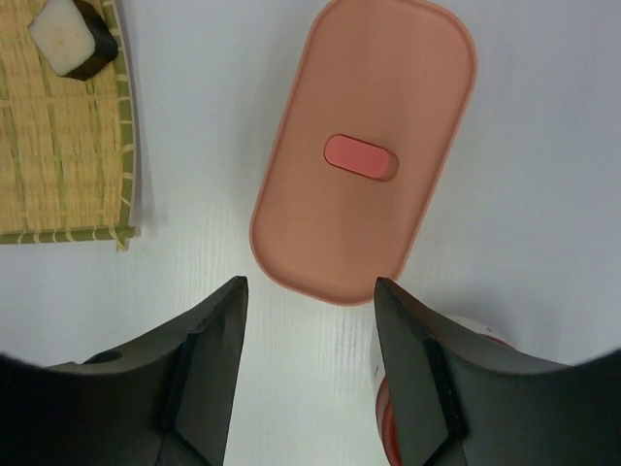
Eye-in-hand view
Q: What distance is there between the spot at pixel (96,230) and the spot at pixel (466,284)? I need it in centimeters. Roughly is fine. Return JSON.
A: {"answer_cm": 28}
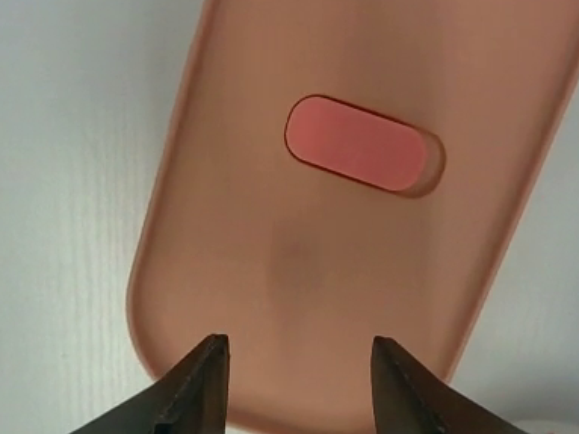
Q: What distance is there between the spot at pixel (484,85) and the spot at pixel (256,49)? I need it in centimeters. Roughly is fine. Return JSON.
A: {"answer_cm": 6}
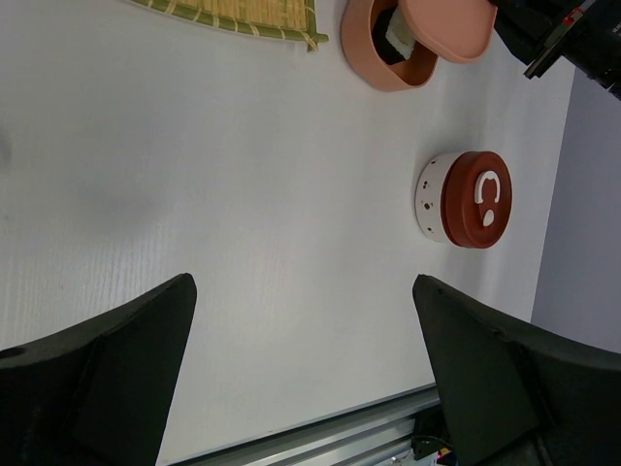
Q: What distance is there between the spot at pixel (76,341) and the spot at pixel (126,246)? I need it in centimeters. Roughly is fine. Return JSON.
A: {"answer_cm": 21}
